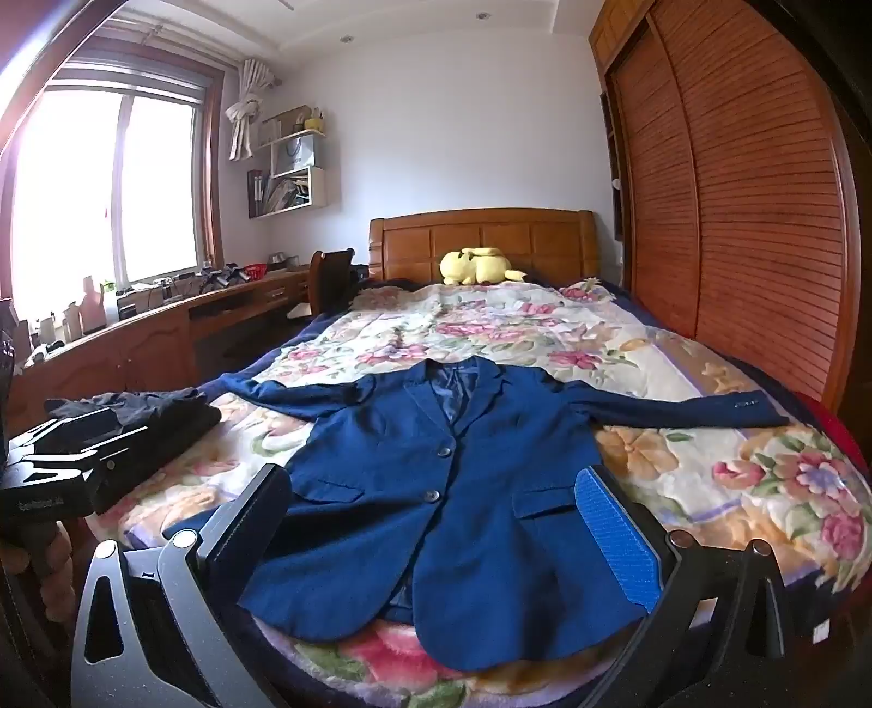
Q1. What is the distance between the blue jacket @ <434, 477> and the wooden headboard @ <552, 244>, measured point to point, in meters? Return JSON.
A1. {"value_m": 1.80}

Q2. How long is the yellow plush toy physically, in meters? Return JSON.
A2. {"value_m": 0.38}

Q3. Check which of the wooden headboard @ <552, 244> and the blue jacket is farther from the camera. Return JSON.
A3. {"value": "wooden headboard"}

